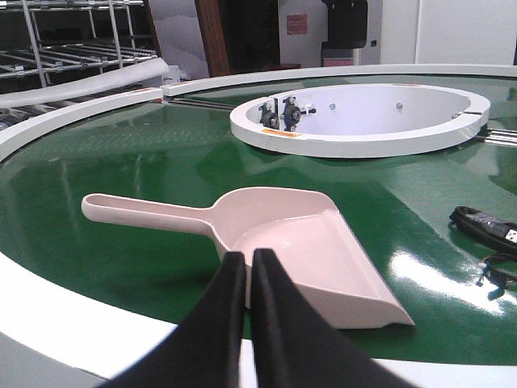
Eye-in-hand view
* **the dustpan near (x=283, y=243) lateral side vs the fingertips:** Right.
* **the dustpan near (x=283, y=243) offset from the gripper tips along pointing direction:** 291 mm.
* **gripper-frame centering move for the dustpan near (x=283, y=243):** Right 46 mm, down 165 mm.
